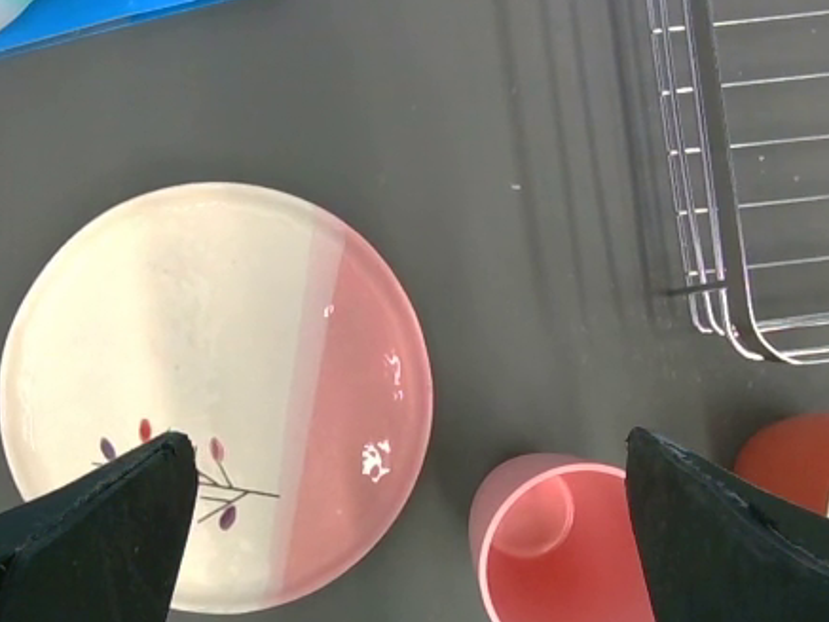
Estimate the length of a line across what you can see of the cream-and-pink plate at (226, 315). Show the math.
Physical size ≈ 20.9 cm
Edge pixels: (52, 261), (396, 517)
Size in pixels = √((396 − 52)² + (517 − 261)²) = 429 px
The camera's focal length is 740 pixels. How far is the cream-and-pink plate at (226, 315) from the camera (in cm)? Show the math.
Distance = focal length × physical size / size in pixels = 740 × 20.9 / 429 = 36.1 cm
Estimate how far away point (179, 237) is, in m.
0.36
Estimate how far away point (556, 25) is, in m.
0.38
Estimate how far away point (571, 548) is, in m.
0.36
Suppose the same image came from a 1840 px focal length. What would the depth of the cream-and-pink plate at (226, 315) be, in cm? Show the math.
Distance = focal length × physical size / size in pixels = 1840 × 20.9 / 429 = 89.6 cm
